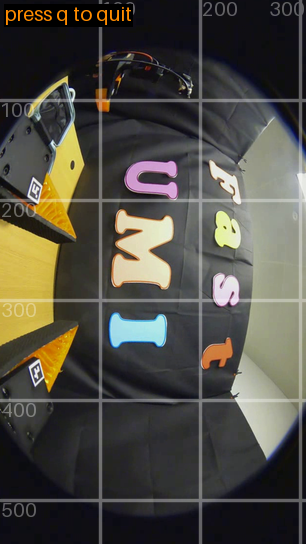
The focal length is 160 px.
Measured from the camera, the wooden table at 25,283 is 16.0 inches away.
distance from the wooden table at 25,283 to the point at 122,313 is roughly 20.5 inches
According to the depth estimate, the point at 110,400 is 26.5 inches from the camera.
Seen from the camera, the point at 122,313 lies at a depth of 28.4 inches.
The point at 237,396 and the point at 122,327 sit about 48.7 inches from each other.
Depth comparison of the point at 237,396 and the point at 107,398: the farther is the point at 237,396.
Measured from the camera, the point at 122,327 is 28.1 inches away.
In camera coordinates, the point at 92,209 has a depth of 27.7 inches.
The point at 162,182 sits 30.5 inches from the camera.
